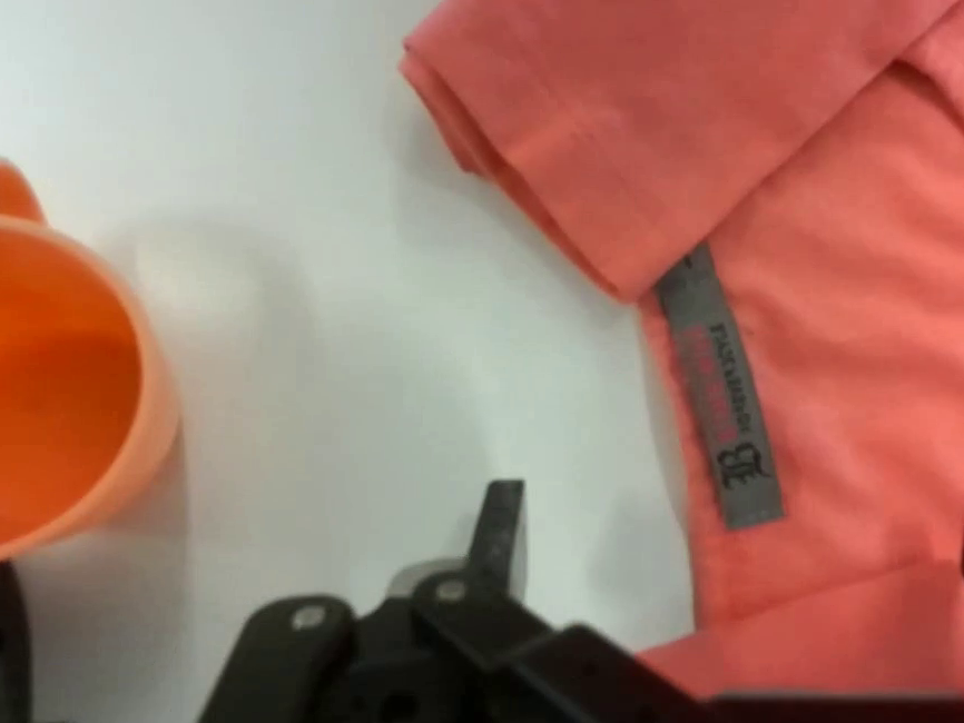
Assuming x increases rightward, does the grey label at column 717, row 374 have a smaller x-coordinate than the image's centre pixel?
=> no
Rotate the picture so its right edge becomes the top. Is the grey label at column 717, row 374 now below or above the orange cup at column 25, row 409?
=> above
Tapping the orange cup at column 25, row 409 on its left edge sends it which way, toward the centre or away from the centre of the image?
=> toward the centre
